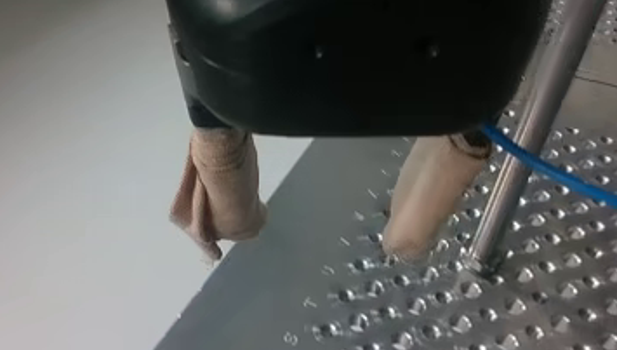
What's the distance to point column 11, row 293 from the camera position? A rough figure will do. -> 108cm
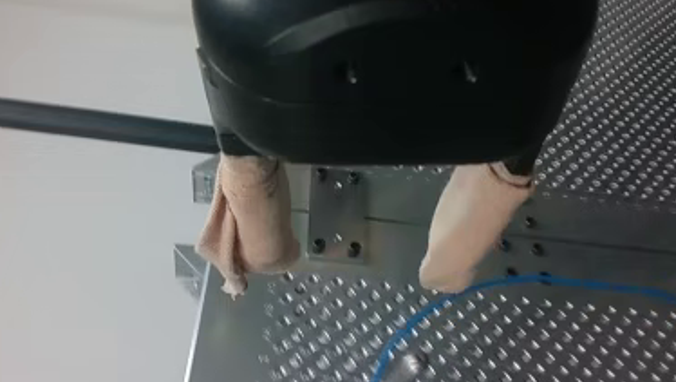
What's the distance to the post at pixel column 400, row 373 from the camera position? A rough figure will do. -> 25cm
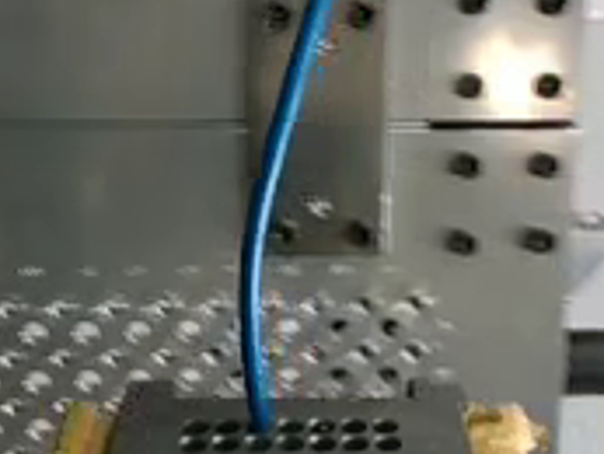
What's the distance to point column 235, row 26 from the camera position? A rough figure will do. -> 39cm
